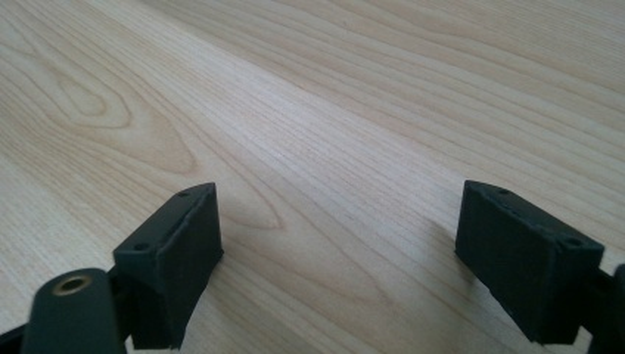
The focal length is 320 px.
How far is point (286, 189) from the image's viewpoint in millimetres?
112

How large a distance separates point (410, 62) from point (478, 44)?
0.036 meters

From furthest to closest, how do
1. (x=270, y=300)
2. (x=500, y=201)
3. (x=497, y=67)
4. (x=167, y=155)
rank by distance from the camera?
(x=497, y=67) > (x=167, y=155) > (x=270, y=300) > (x=500, y=201)

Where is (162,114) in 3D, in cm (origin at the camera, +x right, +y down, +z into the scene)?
(-6.0, -2.5, 12.9)

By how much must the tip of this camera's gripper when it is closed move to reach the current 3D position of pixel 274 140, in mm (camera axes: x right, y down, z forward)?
(-23, -20, 10)

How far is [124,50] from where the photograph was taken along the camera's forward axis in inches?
5.84

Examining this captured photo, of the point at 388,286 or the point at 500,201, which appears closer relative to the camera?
the point at 500,201

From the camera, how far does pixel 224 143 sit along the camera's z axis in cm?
12.2

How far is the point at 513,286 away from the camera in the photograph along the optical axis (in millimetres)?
67

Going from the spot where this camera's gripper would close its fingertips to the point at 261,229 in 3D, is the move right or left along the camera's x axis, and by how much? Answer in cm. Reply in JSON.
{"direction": "left", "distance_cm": 2.5}

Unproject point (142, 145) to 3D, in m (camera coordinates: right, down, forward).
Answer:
(-0.065, -0.012, 0.121)

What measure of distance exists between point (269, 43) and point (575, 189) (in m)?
0.137

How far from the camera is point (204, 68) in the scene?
0.142 m

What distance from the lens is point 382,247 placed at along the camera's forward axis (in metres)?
0.102

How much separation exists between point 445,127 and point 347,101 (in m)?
0.041

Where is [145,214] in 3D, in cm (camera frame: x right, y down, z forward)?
(-5.6, 1.3, 10.7)

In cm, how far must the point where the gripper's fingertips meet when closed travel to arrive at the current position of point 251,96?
5.7

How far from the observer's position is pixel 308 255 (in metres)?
0.101

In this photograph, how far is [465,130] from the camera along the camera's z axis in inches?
4.92

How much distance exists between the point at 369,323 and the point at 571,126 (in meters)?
0.112

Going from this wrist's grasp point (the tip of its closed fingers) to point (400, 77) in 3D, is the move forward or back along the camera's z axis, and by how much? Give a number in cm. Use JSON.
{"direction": "forward", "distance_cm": 2.7}

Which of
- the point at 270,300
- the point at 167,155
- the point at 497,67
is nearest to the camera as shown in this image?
the point at 270,300

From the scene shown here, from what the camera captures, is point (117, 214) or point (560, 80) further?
point (560, 80)

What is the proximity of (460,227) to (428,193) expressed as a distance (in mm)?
24

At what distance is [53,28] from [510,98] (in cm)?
21.5

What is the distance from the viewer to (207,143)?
0.400ft

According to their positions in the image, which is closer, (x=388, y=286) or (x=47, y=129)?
(x=388, y=286)
